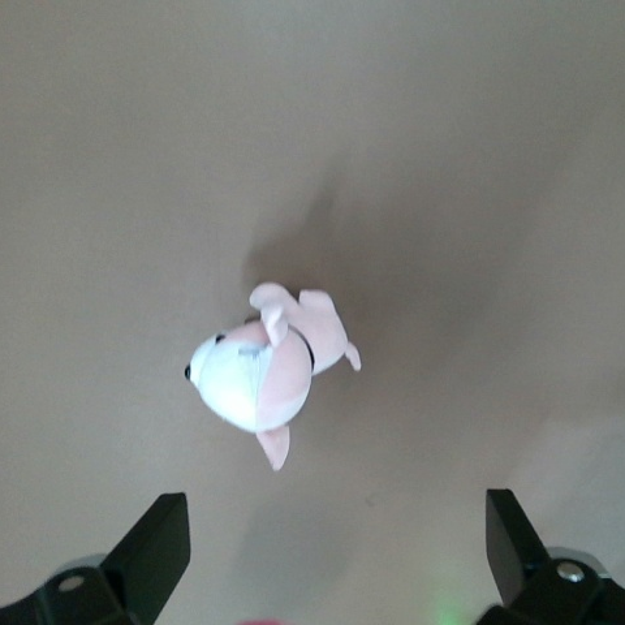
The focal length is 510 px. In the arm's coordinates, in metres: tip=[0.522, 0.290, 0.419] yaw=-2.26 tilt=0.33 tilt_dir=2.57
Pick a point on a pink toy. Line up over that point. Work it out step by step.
Pink toy: pixel (253, 371)
Spot straight below the gripper: (339, 203)
Error right in the image: about -0.078 m
Error up in the image: about -0.108 m
Image right, in the arm's axes = (cos(yaw), sin(yaw)) = (cos(-2.26), sin(-2.26)) = (-0.636, -0.772)
Image up, in the arm's axes = (-sin(yaw), cos(yaw)) = (0.772, -0.636)
Move = error right * image right + error up * image up = -0.078 * (-0.636, -0.772) + (-0.108) * (0.772, -0.636) = (-0.034, 0.129) m
Target = tip + move = (0.522, 0.290) + (-0.034, 0.129) = (0.488, 0.419) m
Length of the move = sqrt((-0.034)^2 + 0.129^2) = 0.133 m
Lined up to begin with (within 0.02 m)? 0.133 >= 0.02, so no
